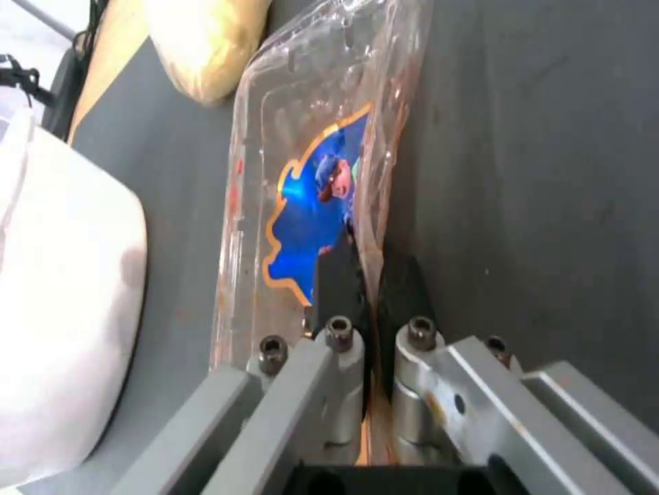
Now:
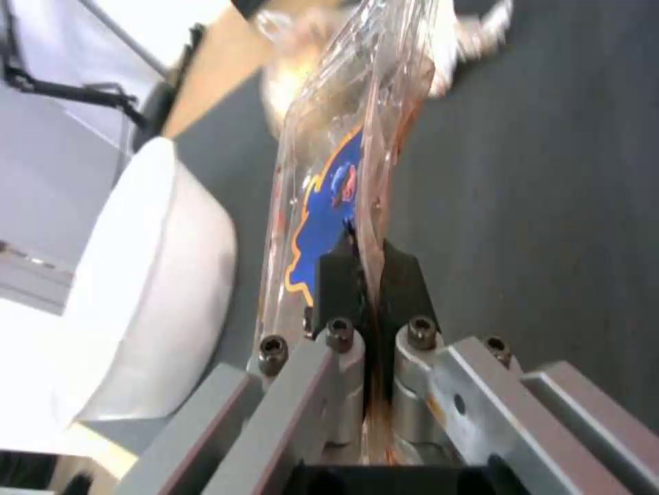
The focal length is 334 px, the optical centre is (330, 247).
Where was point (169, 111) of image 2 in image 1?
[82, 82]
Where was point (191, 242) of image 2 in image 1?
[68, 247]
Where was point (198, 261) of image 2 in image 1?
[84, 270]
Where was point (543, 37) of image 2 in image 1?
out of view
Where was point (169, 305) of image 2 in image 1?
[40, 339]
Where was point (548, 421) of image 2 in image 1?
on the gripper
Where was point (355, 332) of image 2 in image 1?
on the gripper
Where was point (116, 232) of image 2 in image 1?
out of view
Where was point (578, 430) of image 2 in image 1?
on the gripper
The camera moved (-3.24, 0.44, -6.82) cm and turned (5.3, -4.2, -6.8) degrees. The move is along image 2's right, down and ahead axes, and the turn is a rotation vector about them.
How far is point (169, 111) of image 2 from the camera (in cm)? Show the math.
Same point in image 1: (82, 82)
Lens distortion: small, but non-square pixels can throw off triangulation
Estimated depth ≈ 75.4 cm
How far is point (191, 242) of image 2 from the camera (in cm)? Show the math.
Same point in image 1: (68, 247)
Lens distortion: small
With the camera's turn undone = (68, 247) rotated by (-5.3, 4.2, 6.8) degrees = (105, 249)
Shift in x = 105 - 191 = -86 px
Pixels from centre = 105 - 330 = -225 px
Depth = (focal length * move right - pixels from centre * move ahead) / shift = (334 * (-3.24) - (-225) * (-6.82)) / (-86) = (-1082.16 - 1534.5) / (-86) = -2616.66 / (-86) = 30.4 cm
